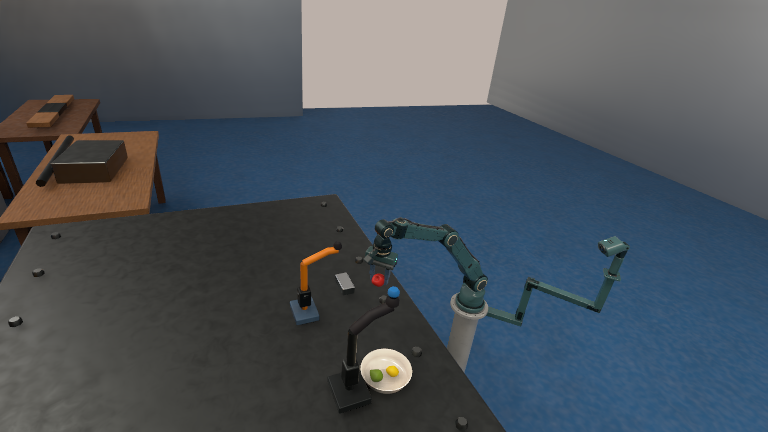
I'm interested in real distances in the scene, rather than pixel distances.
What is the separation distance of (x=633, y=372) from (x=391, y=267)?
239.2 centimetres

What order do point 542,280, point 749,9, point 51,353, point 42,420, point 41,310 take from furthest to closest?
point 749,9 > point 542,280 > point 41,310 > point 51,353 > point 42,420

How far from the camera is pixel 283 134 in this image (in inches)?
261.62

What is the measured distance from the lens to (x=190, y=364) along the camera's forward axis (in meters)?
1.49

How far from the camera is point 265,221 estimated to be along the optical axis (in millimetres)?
2426

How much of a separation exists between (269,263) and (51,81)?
6193 mm

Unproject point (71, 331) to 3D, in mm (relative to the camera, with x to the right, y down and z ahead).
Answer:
(-1221, 451, 1577)

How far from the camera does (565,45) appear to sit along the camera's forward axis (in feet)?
25.66

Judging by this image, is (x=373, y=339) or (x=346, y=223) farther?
(x=346, y=223)

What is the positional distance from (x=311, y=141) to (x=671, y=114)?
18.414 ft

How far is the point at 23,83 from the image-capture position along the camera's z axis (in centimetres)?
581.6

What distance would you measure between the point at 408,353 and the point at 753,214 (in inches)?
244.37

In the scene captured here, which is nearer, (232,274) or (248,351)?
(248,351)

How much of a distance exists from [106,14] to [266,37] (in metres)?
2.25

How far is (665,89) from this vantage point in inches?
246.41

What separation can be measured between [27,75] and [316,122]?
4208 mm

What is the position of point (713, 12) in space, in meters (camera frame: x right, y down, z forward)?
(4.545, -2.807, 5.567)

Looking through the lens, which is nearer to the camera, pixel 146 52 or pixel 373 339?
pixel 373 339

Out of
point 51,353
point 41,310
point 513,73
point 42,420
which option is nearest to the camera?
point 42,420

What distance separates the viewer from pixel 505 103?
9539 millimetres

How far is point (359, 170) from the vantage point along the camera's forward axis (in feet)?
18.33

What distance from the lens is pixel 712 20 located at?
5589 millimetres

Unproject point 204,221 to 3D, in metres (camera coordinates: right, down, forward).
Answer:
(-1.053, 0.032, 2.367)
